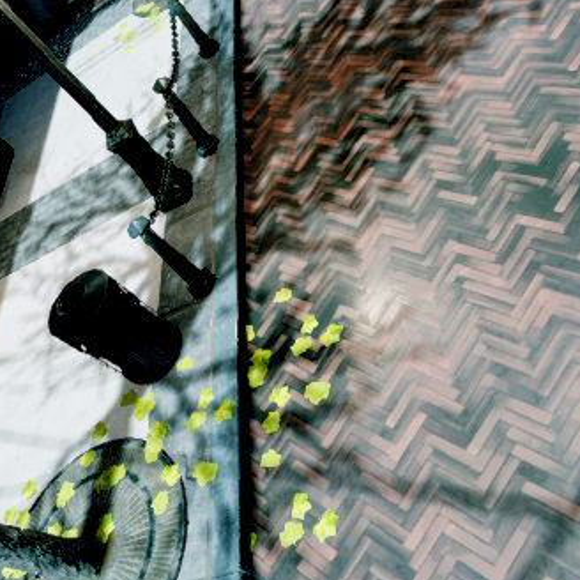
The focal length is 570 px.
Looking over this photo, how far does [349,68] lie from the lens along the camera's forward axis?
6430mm

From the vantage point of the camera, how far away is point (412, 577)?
2993 mm

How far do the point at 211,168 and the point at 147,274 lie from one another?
1.36 metres

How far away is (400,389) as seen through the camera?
379 cm

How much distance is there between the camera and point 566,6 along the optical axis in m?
5.16

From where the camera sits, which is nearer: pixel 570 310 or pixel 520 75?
pixel 570 310

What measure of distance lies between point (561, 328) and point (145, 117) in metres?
6.25

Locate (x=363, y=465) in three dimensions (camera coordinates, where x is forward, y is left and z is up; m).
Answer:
(3.59, -0.49, -1.18)

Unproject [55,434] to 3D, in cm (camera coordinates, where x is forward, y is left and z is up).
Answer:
(531, 213, -136)

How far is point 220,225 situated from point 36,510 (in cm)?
304

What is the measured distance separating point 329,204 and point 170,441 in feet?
8.22

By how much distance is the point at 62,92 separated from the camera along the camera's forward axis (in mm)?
10176

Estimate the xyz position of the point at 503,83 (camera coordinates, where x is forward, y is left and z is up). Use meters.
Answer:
(5.02, -1.83, 1.70)

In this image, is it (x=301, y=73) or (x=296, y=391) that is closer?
(x=296, y=391)

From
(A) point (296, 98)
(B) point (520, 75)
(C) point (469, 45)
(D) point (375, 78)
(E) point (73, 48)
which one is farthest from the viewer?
(E) point (73, 48)

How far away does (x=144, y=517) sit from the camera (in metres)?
4.13

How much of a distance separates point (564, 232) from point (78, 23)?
10.5 metres

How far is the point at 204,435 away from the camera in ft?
14.2

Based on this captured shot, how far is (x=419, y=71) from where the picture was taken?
5.74m

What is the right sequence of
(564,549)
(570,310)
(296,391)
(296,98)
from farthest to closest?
1. (296,98)
2. (296,391)
3. (570,310)
4. (564,549)

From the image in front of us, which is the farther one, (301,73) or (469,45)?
(301,73)

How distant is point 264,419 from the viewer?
4280 mm

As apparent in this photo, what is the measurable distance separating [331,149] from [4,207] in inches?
212
